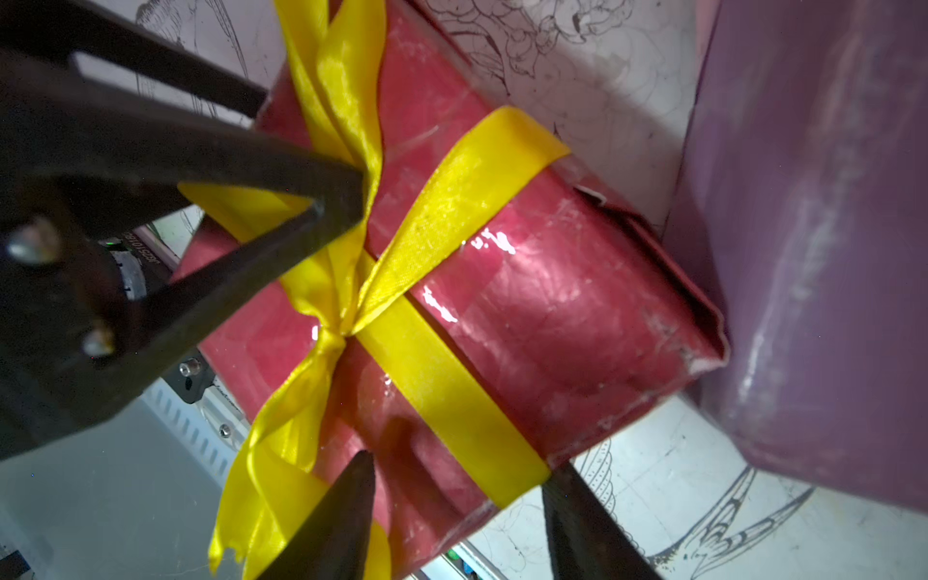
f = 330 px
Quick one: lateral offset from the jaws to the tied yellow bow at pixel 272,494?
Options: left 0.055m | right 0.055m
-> left 0.055m
